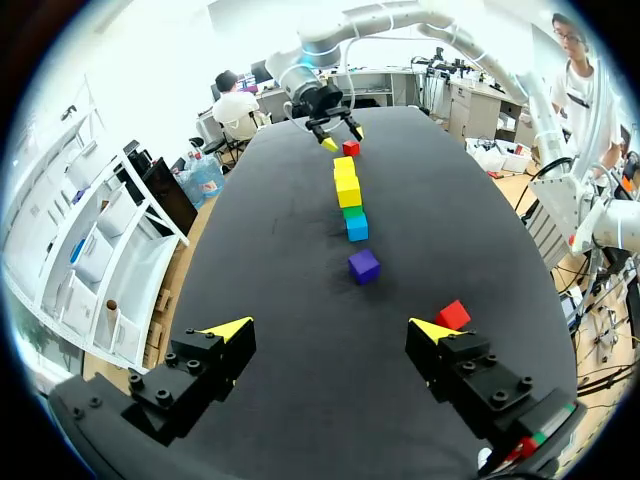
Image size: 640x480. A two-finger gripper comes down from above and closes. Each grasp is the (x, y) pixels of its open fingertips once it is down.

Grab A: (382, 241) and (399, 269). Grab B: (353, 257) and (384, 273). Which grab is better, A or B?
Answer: B

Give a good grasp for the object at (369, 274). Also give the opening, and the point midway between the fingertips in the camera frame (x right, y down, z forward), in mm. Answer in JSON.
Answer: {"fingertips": [[347, 255], [371, 291]], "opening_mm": 67, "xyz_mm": [40, 39, 286]}

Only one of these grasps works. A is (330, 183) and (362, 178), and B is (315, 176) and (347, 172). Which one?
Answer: A

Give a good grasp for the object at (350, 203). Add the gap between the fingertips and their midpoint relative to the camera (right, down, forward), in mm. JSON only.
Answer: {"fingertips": [[330, 189], [363, 184]], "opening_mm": 53, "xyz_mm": [26, -91, 322]}

